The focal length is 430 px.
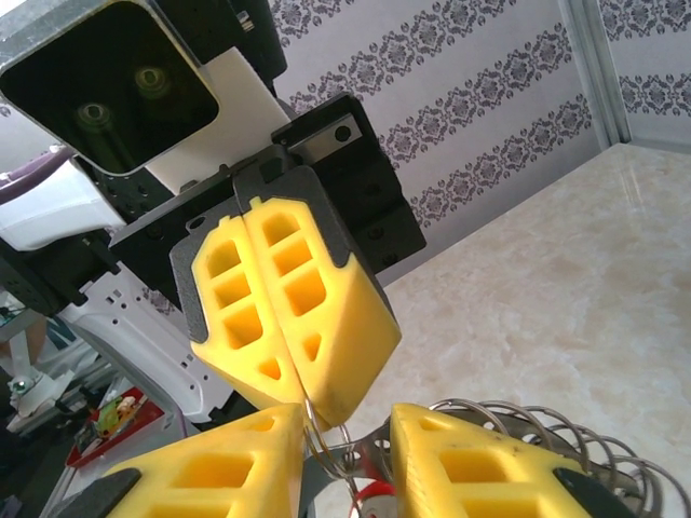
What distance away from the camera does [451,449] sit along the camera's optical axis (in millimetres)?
70

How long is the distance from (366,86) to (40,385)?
1.284 m

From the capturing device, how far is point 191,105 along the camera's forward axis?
12.1 centimetres

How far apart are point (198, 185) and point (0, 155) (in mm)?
716

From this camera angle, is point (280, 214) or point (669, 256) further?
point (669, 256)

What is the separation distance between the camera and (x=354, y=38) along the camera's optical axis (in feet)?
2.239

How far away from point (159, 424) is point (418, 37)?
2.844 feet

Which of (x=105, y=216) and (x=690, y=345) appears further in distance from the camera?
(x=690, y=345)

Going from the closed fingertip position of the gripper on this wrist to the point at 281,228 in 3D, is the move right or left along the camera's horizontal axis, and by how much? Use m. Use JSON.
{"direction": "left", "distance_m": 0.020}

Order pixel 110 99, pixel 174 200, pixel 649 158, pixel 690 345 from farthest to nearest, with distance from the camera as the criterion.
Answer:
pixel 649 158
pixel 690 345
pixel 174 200
pixel 110 99

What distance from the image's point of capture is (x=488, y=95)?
756 mm

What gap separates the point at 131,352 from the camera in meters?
0.446

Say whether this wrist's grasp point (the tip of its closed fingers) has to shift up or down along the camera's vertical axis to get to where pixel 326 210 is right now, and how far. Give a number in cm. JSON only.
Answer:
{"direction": "up", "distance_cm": 5.0}

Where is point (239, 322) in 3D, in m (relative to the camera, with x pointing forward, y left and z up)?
(0.114, 0.029, -0.016)

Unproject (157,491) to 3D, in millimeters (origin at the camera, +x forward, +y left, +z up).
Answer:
(59, 27, -32)

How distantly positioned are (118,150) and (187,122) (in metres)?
0.021

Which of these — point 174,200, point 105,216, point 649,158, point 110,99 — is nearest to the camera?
point 110,99

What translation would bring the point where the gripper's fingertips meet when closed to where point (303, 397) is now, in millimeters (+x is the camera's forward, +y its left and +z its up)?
(5, 10, 4)

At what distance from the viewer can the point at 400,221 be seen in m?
0.169

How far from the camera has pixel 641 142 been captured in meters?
0.765

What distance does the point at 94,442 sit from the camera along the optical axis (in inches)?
35.15

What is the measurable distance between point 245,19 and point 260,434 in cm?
16.9

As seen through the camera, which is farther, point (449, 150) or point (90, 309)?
point (449, 150)

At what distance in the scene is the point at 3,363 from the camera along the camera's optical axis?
4.019 ft

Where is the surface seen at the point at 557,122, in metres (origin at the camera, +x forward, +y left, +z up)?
(0.796, -0.400, 0.267)

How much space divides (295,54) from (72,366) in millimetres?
1202

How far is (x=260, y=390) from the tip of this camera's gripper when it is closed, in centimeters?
2.3
